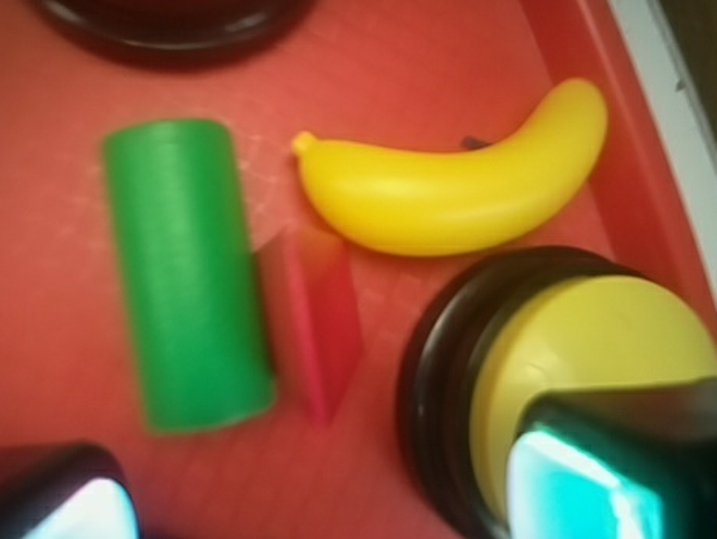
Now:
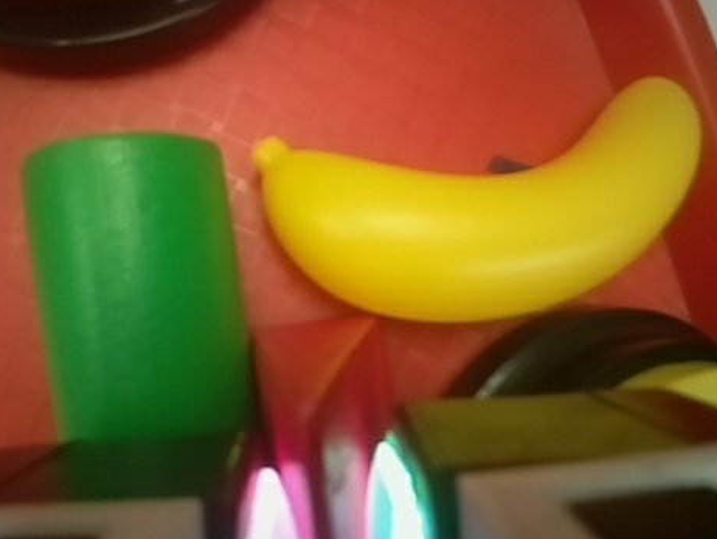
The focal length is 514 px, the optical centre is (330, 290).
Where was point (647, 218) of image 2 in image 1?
[568, 177]
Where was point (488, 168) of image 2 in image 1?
[461, 145]
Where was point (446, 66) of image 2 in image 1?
[431, 71]
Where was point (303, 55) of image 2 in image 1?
[328, 61]
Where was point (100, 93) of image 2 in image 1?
[187, 84]
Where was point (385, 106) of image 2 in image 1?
[386, 99]
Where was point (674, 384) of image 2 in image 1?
[580, 285]
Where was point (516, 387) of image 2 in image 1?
[475, 294]
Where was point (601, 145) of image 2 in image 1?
[537, 127]
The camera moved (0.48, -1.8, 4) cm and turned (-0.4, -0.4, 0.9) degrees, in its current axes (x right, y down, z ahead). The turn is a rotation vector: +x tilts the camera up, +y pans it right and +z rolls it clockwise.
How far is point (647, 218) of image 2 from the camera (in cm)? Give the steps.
Match in image 1: (568, 177)
Lens distortion: too large to triangulate
Estimated depth: about 8.9 cm
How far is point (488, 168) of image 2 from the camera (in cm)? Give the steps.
Match in image 1: (461, 145)
Lens distortion: small
Without the rotation = (461, 145) rotated by (0.4, 0.4, -0.9) degrees = (463, 139)
Disparity in y = 139 - 168 = -29 px
Pixels from centre = 139 - 290 = -151 px
Depth = (focal length * move down - pixels from centre * move ahead) / disparity = (514 * (-1.8) - (-151) * 4) / (-29) = (-925.2 - (-604)) / (-29) = -321.2 / (-29) = 11.1 cm
